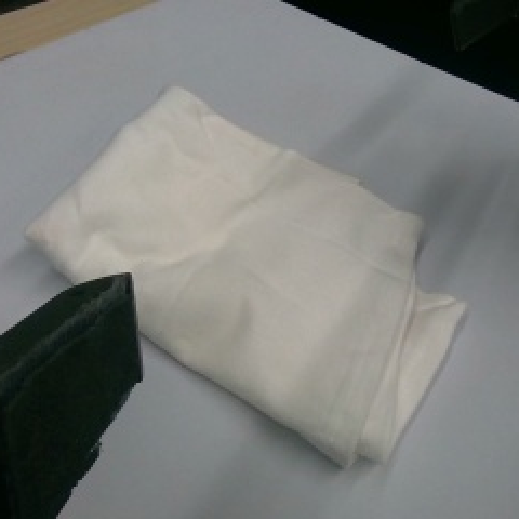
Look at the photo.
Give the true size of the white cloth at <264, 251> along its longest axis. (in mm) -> 210 mm
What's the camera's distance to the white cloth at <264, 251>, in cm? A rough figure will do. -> 26 cm
